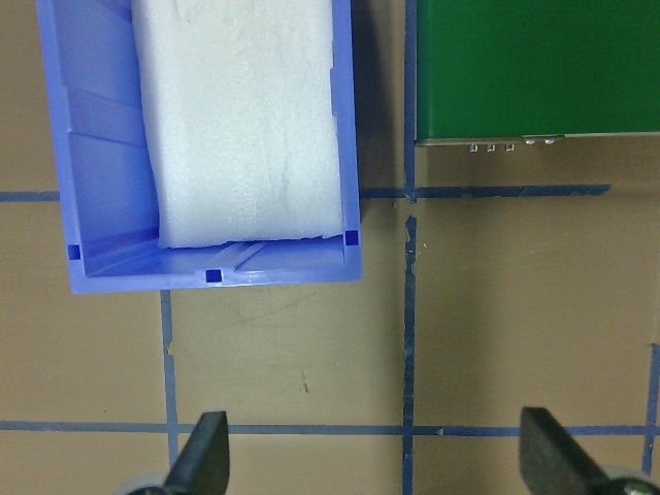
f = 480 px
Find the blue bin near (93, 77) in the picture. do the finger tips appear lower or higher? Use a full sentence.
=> The finger tips are lower in the picture.
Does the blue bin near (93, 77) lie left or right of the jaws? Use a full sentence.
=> To line up with the blue bin, the gripper must shift left.
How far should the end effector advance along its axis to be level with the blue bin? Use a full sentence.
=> Along the gripper's pointing direction, the blue bin lies ahead of the fingertips by 20.4 cm.
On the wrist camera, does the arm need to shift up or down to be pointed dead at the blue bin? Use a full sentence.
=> To point right at the blue bin, the image-frame shift for the gripper is up.
